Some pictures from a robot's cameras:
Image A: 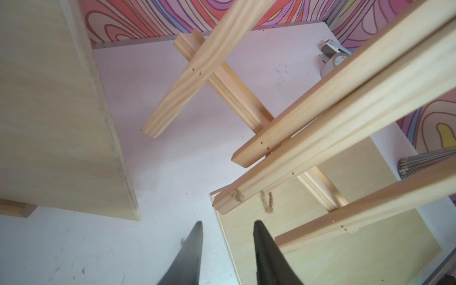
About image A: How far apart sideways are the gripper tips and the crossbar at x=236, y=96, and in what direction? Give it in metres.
right: 0.006 m
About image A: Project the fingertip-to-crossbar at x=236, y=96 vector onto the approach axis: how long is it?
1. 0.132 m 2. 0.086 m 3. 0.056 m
3.
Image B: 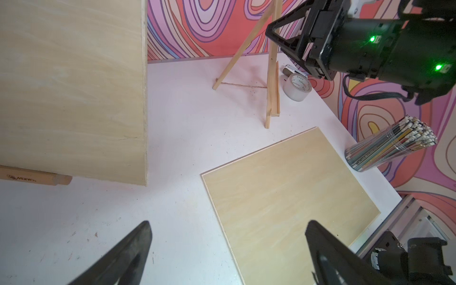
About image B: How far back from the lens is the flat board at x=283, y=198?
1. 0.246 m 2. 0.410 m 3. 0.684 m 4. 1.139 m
2.
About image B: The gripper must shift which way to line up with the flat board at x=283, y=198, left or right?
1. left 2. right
2.
